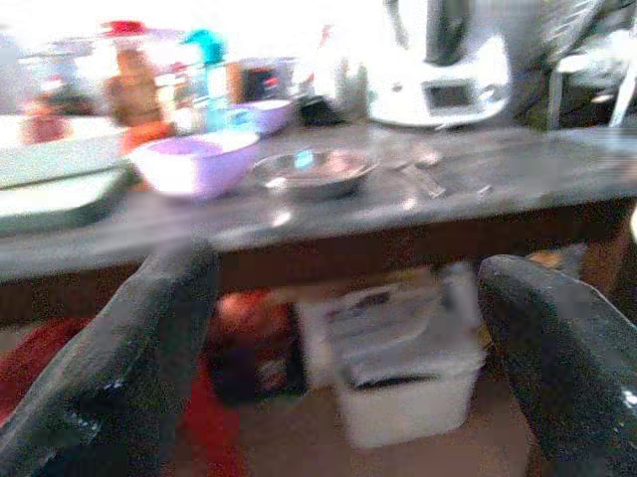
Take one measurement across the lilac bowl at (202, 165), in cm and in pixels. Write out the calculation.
Real span ≈ 13.6 cm
Endpoints: (141, 173), (254, 160)
Span in the image = √((254 − 141)² + (173 − 160)²) = 114 px
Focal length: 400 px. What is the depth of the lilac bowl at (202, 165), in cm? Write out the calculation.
Distance from the camera = focal length × real span / span in the image = 400 × 13.6 / 114 = 47.7 cm
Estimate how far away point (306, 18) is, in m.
0.99
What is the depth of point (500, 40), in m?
0.86
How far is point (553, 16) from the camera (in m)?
0.96
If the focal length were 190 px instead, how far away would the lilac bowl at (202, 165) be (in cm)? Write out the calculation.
Distance from the camera = focal length × real span / span in the image = 190 × 13.6 / 114 = 22.7 cm
